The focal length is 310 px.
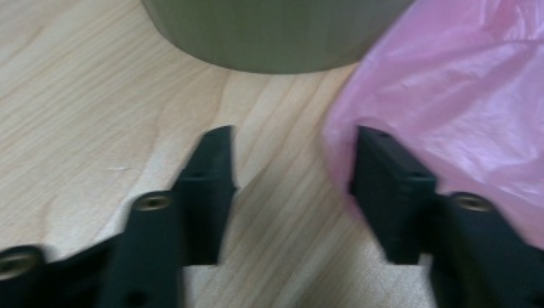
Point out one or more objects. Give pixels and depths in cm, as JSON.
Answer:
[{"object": "counter", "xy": [59, 119], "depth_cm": 13.2}, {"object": "green bucket", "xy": [282, 19], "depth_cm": 11.3}]

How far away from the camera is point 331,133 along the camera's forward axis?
0.111 metres

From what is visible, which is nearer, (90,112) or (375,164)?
(375,164)

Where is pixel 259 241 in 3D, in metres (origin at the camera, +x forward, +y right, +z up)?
(0.105, -0.004, -0.029)

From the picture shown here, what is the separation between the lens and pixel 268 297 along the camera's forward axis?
0.096 meters

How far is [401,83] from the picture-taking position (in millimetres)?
112

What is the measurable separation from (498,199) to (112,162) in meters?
0.135

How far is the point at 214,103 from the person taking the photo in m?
0.133

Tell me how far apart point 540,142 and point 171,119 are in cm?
13.2

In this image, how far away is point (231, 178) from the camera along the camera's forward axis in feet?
0.306

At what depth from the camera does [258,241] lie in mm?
105

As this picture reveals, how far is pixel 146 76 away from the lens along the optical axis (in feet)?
0.466

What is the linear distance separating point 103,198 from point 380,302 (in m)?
0.101

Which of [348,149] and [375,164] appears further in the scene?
[348,149]

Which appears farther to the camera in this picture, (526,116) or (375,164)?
(526,116)

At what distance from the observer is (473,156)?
9.9cm

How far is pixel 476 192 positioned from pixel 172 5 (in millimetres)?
128

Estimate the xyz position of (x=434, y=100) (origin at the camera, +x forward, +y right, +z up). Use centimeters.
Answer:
(10.8, 5.7, 1.9)
